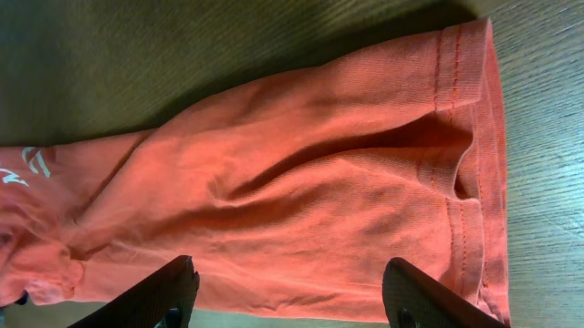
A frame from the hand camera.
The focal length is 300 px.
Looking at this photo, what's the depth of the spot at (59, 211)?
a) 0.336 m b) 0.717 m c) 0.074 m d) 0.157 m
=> a) 0.336 m
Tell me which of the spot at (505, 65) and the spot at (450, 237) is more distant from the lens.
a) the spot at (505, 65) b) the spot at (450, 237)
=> b) the spot at (450, 237)
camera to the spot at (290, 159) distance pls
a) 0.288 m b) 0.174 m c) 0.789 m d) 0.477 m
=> b) 0.174 m
